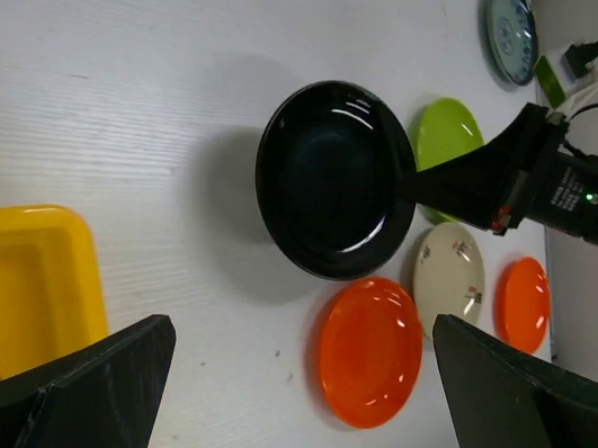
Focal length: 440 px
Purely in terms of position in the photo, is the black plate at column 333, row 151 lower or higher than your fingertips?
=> higher
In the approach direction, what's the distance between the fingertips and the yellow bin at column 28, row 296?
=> 7.6 centimeters
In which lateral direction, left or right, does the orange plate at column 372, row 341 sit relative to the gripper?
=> right
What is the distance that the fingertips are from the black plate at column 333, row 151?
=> 23.0 centimeters
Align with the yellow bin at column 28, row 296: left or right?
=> left
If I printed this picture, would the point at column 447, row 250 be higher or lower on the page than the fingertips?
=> higher
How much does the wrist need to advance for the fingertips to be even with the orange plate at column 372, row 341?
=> 15.2 centimeters
